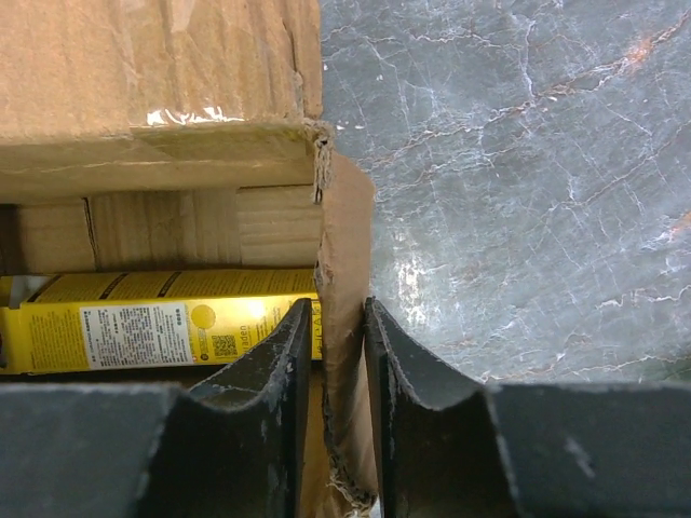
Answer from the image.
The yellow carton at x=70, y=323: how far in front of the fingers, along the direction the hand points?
around 2.8 cm
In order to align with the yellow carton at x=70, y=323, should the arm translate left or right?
left
